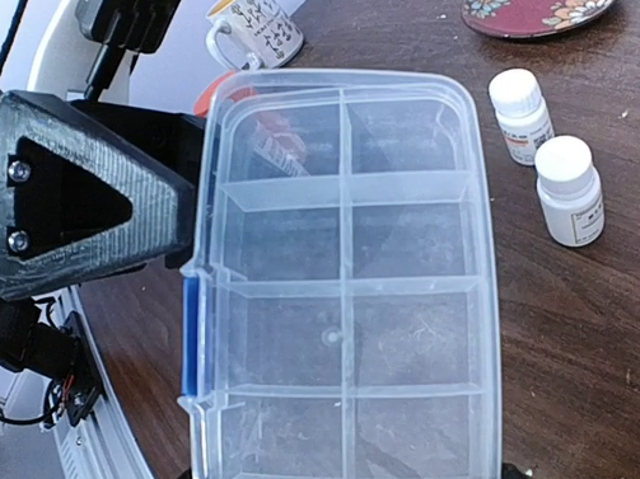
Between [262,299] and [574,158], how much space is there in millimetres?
161

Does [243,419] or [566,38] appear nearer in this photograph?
[243,419]

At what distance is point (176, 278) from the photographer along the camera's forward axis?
0.433 m

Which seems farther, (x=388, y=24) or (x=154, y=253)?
(x=388, y=24)

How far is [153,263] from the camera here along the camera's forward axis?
484 millimetres

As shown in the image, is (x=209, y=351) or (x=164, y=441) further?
(x=164, y=441)

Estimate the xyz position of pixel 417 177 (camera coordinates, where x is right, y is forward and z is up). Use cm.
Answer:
(2.2, 9.6, 1.4)

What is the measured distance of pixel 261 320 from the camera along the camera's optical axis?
9.2cm

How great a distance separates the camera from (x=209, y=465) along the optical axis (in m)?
0.080

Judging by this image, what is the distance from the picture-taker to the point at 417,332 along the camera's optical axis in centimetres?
8.8

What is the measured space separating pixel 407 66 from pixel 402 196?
1.131 ft

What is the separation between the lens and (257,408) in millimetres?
86

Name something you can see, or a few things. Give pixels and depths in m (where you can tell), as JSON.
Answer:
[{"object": "blue latch", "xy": [191, 342], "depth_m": 0.087}, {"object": "clear organizer box", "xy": [344, 342]}]

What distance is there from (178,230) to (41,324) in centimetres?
48.4

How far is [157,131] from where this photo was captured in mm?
169

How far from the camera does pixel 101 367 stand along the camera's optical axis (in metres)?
0.444

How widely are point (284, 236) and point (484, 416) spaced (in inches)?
2.31

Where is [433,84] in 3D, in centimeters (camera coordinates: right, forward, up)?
(2.8, 10.1, 3.9)
